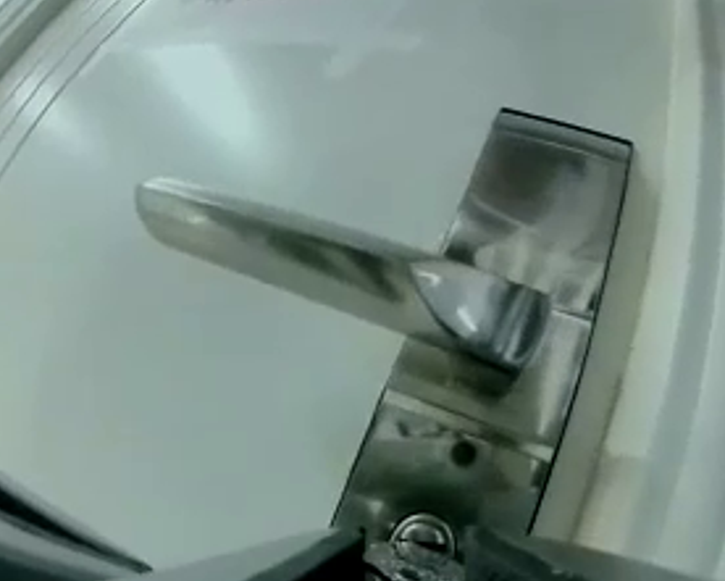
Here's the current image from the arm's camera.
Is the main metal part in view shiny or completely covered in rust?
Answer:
It is shiny and reflects the light.
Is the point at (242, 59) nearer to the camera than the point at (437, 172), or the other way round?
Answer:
the point at (437, 172)
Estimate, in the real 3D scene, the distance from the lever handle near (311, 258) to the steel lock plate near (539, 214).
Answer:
10 cm
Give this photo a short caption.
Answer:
Lever handle on a pale door
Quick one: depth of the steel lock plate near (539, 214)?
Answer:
15 cm
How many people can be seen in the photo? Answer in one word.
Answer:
Zero
